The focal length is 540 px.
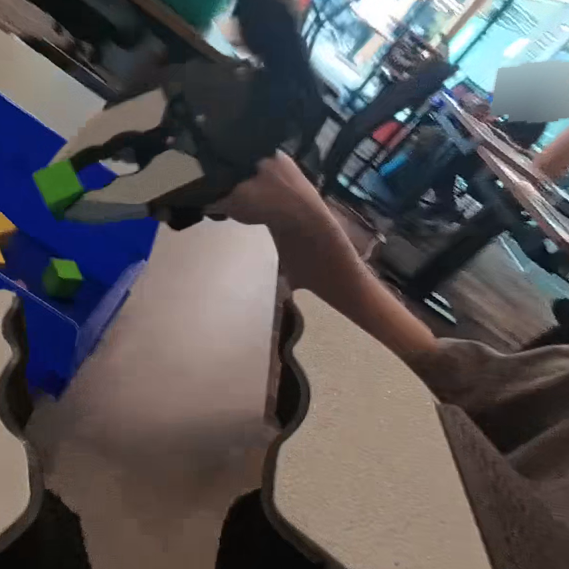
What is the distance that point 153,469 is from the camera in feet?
1.293

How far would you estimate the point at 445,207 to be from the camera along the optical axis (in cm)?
503.0

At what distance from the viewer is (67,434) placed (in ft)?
1.195

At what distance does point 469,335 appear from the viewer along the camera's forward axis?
3.706 m

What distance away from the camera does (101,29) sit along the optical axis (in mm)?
2198

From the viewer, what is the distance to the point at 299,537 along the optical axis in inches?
2.69
